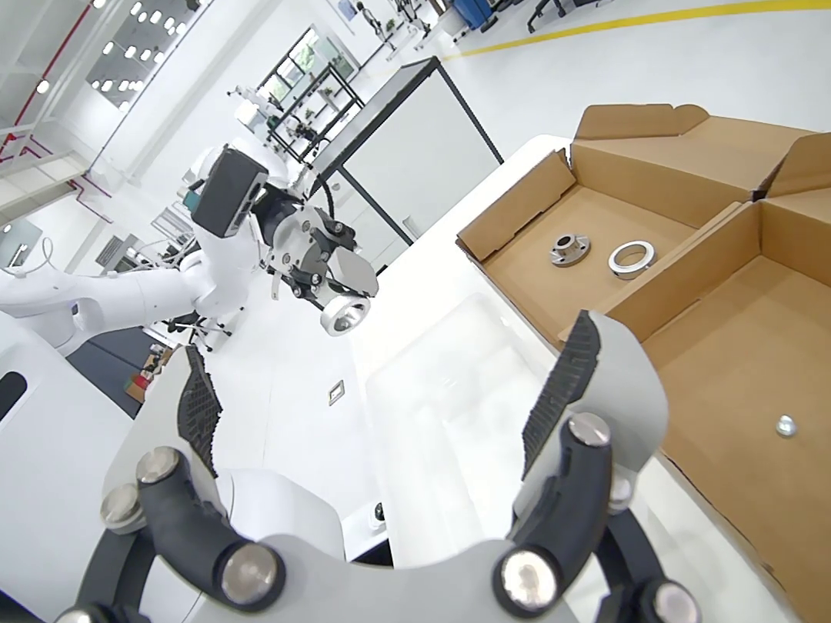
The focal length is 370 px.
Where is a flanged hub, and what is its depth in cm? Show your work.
Position in the image: (570, 248)
Opposite edges: (550, 251), (589, 251)
Apparent size = 589 − 550 = 39 px
True size ≈ 5.1 cm
Depth = focal length × true size / apparent size = 370 × 5.1 / 39 = 48.4 cm
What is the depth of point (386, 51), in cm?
497.9
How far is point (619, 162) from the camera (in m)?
0.48
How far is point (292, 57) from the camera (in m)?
4.95
